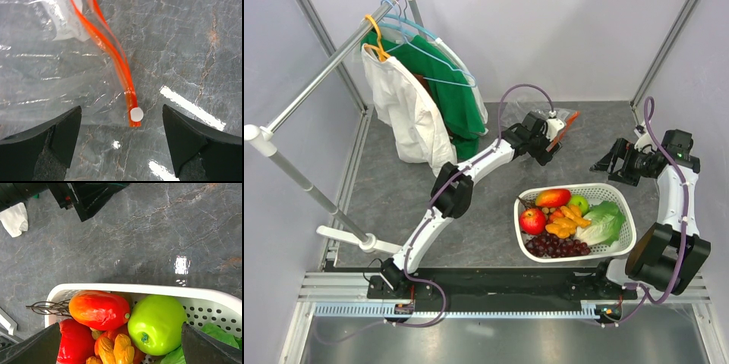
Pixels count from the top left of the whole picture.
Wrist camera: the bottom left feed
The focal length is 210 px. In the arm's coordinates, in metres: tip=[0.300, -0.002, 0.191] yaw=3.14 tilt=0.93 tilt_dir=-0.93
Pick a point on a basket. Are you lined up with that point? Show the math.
Basket: at (233, 302)
Where the gripper would land if lowered straight down: (202, 297)
Error right in the picture: about 0.053 m
Error up in the picture: about 0.011 m, ignoring height (the point only appears below the landing spot because of the viewpoint)
Picture right, in the arm's axes = (cos(yaw), sin(yaw)) = (cos(3.14), sin(3.14)) = (-1.000, 0.002)
Picture up, in the arm's axes = (-sin(yaw), cos(yaw)) = (-0.002, -1.000)
Move = error right * picture right + error up * picture up = 0.053 * (-1.000, 0.002) + 0.011 * (-0.002, -1.000) = (-0.053, -0.011) m
Target = tip + move = (0.300, -0.002) + (-0.053, -0.011) = (0.247, -0.013) m
Length of the move = sqrt((-0.053)^2 + (-0.011)^2) = 0.054 m
Lined up (within 0.02 m)? 0.054 >= 0.02, so no
